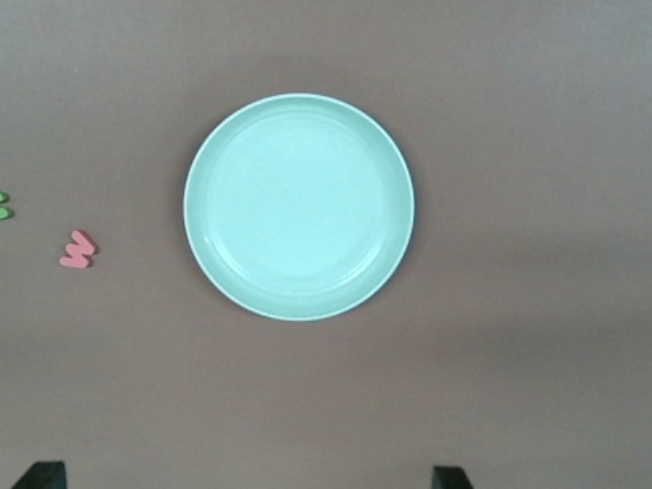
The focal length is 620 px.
Query: Is the breadth of the round pale mint-green shallow plate smaller than 0.098 metres? Answer yes or no.
Result: no
Query: what depth is the round pale mint-green shallow plate at
(in m) A rough figure will do.
Result: approx. 0.55 metres
